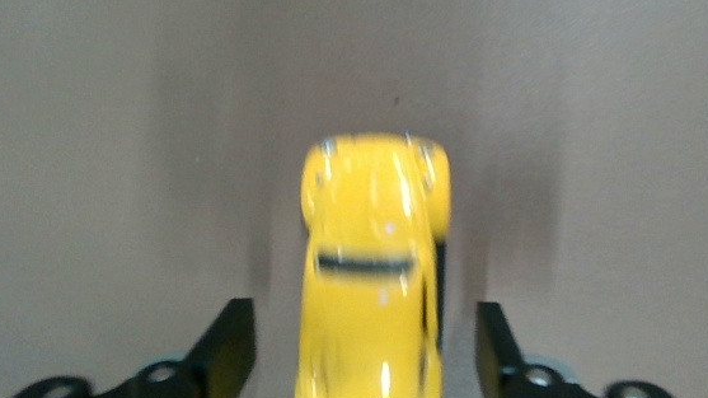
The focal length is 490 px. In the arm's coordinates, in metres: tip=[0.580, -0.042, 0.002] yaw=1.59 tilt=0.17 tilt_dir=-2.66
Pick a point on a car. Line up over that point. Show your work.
Car: pixel (371, 279)
Spot straight below the gripper: (368, 320)
Error right in the picture ≈ 0.005 m
Error up in the picture ≈ 0.022 m
Picture right, in the arm's axes = (cos(yaw), sin(yaw)) = (cos(1.59), sin(1.59)) = (-0.019, 1.000)
Picture up, in the arm's axes = (-sin(yaw), cos(yaw)) = (-1.000, -0.019)
Move = error right × picture right + error up × picture up = 0.005 × (-0.019, 1.000) + 0.022 × (-1.000, -0.019) = (-0.022, 0.005) m
Goal = tip + move = (0.580, -0.042) + (-0.022, 0.005) = (0.558, -0.037) m
Distance to move = √((-0.022)² + 0.005²) = 0.023 m
Already lined up (within 0.02 m)? 0.023 ≥ 0.02, so no
